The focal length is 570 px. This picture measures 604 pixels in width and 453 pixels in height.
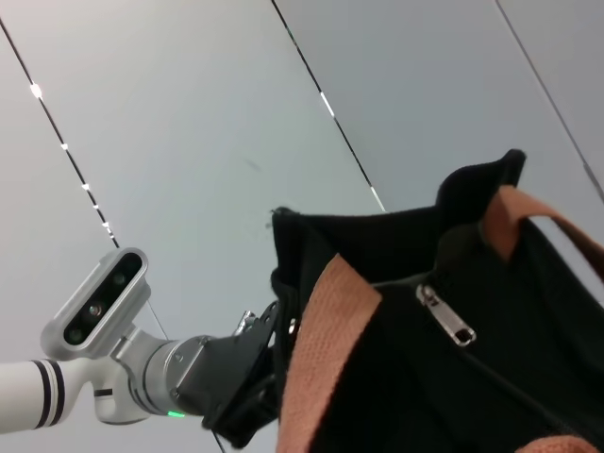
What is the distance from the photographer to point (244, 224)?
33.69 inches

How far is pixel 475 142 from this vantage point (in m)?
0.706

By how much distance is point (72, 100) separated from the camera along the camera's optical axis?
31.76 inches

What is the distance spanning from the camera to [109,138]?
81.4 cm

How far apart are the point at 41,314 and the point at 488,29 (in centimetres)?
64.9

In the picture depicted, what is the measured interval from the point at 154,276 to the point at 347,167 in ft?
1.138

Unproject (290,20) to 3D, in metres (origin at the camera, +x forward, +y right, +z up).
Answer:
(0.921, -0.029, 0.333)

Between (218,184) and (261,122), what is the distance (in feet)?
0.403

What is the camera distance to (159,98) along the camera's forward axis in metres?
0.844

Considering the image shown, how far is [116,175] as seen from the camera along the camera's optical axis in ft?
2.653

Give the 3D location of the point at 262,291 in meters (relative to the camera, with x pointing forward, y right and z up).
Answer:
(0.850, -0.068, -0.095)

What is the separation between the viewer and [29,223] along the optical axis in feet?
2.512

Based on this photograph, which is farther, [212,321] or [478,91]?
[212,321]

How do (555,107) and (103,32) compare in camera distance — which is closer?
(555,107)

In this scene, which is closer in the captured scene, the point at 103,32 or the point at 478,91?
the point at 478,91

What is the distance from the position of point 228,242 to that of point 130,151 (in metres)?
0.190

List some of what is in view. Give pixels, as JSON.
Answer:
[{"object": "zipper", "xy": [447, 315]}]

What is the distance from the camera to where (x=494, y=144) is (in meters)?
0.685
